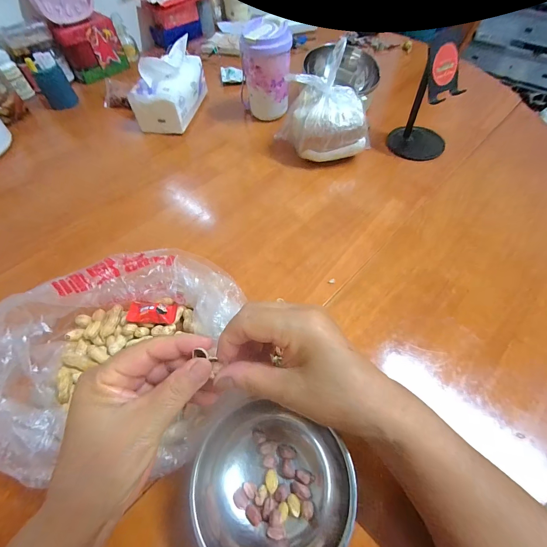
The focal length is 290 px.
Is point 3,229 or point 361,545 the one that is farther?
point 3,229

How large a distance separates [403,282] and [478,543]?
243 mm

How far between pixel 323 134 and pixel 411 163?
169mm

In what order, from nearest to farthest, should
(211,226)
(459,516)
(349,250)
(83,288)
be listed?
(459,516) < (83,288) < (349,250) < (211,226)

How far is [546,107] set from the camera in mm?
1873

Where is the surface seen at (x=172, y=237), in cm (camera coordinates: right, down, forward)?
(-14.8, -5.2, 42.4)

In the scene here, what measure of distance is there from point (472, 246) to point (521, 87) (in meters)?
2.47

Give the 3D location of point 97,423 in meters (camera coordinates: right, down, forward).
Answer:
(-0.111, 0.095, 0.183)

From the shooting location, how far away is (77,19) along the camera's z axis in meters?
0.68

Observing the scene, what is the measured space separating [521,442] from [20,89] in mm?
1112

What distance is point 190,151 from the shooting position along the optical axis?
53.6 centimetres

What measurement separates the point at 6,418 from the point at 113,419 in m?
0.12

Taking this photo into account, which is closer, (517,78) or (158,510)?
(158,510)

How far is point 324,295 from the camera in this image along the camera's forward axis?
0.36m

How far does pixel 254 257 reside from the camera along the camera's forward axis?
39.4 cm

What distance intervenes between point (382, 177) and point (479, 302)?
24.4 cm

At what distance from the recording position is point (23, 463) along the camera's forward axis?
8.75 inches

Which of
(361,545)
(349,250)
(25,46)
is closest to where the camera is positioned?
(361,545)

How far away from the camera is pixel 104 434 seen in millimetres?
181

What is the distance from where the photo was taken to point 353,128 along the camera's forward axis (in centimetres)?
44.9

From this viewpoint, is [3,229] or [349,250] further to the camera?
[3,229]

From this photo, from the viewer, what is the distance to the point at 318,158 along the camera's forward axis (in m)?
0.48

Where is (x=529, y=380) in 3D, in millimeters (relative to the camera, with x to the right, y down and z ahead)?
(261, 109, 294)
